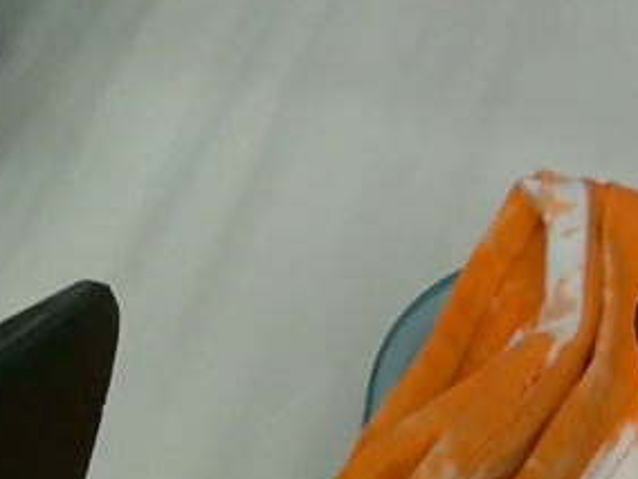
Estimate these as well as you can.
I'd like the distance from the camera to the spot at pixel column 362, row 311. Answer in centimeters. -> Looks like 53.1 centimeters.
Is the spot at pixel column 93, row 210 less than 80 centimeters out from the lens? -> yes
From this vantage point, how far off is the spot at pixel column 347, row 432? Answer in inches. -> I'd estimate 19.5 inches.
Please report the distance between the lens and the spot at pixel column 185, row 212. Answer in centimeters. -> Its depth is about 59.3 centimeters.
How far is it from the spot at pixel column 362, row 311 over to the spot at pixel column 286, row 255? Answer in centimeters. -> It's about 6.5 centimeters.
